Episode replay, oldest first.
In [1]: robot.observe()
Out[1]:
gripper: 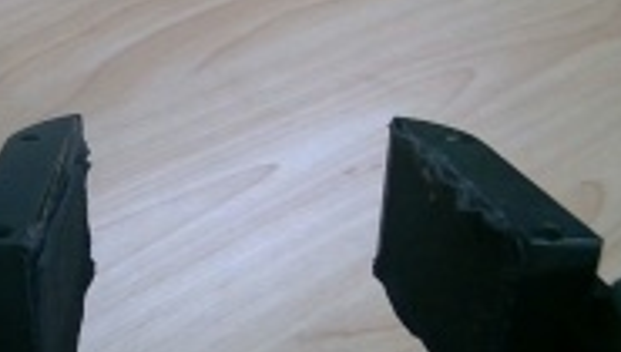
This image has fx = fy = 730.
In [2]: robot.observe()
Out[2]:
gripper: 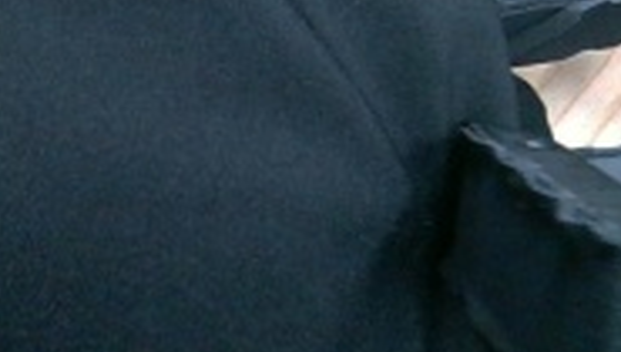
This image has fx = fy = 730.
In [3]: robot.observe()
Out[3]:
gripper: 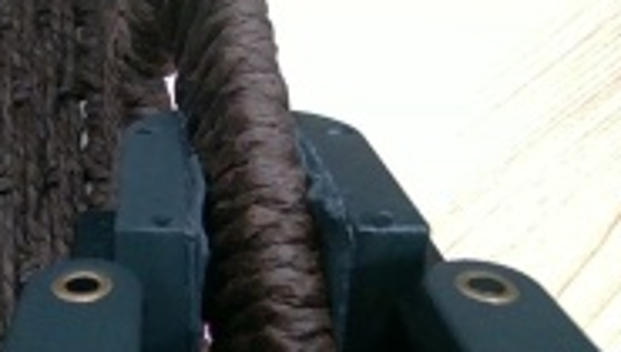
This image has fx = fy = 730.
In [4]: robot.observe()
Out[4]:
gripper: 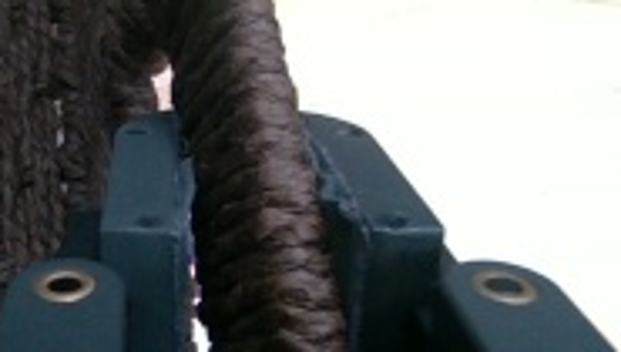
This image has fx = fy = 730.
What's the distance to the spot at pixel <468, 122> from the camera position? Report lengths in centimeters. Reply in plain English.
Roughly 24.9 cm from the viewpoint.

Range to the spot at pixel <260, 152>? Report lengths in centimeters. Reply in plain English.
The depth is 8.4 cm.

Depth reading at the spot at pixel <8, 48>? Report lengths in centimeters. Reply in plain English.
Somewhere near 19.4 cm.

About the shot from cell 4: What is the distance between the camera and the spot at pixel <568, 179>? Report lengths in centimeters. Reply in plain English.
25.5 cm from the camera.

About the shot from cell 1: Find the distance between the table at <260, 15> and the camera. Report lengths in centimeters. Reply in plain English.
I'd estimate 29.6 cm.

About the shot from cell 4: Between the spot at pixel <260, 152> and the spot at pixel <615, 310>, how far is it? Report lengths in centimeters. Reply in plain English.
It comes to 18.9 cm.

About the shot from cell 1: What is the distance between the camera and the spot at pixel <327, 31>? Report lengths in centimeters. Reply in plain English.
I'd say 30.3 cm.

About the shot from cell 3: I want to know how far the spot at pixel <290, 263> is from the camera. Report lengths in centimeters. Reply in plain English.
Roughly 8.2 cm from the viewpoint.

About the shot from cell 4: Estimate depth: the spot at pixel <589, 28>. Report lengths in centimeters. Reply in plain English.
28.5 cm from the camera.

